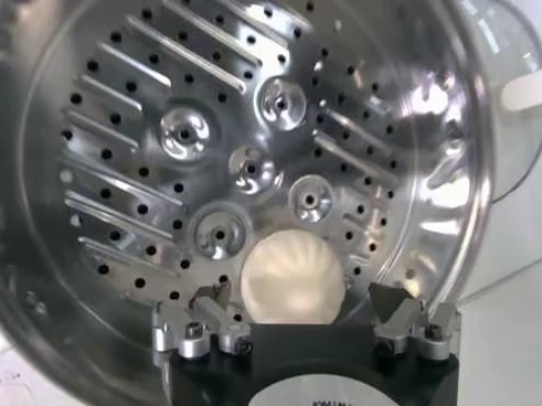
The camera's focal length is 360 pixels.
Query: If I'm looking through this camera, how far away is the spot at pixel [285, 29]?
Result: 26.0 cm
Query: Range to the spot at pixel [29, 280]?
Result: 19.2 cm
Query: Is the spot at pixel [236, 264] in front of the spot at pixel [6, 42], as seen from the camera?
Result: nope
Query: depth check: the spot at pixel [308, 89] beyond the spot at pixel [113, 359]?
Result: yep
